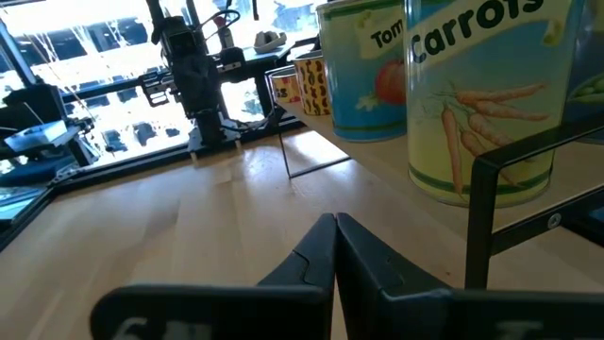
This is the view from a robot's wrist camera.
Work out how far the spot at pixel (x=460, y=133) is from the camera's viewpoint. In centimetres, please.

Approximately 13.3 centimetres.

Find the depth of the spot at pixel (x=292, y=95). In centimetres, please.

Somewhere near 39.2 centimetres.

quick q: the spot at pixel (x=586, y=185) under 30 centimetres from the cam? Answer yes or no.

yes

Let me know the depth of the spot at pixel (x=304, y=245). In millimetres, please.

Somewhere near 78 millimetres.

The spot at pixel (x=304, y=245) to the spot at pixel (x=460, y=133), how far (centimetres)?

About 9.4 centimetres, straight-line.

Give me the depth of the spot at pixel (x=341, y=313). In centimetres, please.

It's about 27.7 centimetres away.

